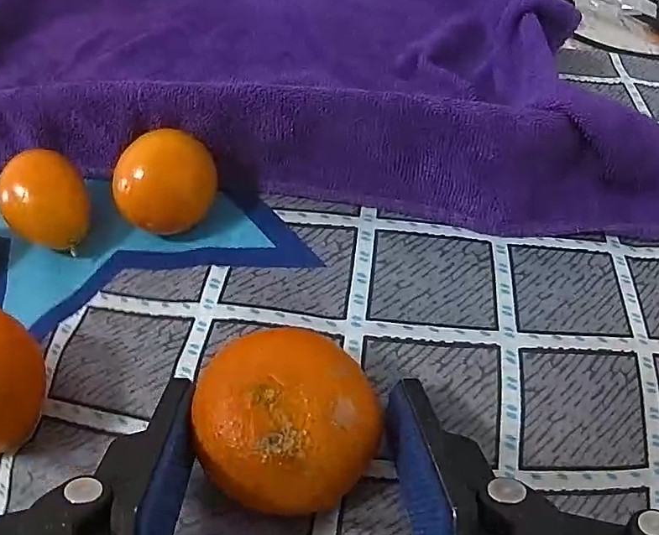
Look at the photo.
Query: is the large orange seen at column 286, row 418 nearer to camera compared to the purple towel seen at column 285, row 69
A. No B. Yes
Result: B
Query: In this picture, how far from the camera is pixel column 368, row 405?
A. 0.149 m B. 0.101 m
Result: B
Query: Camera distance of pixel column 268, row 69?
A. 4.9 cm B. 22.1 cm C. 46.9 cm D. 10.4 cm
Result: B
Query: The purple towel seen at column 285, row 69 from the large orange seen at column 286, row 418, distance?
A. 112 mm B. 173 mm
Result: B
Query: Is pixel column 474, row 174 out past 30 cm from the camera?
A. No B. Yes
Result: A
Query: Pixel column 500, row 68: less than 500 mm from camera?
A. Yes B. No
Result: A
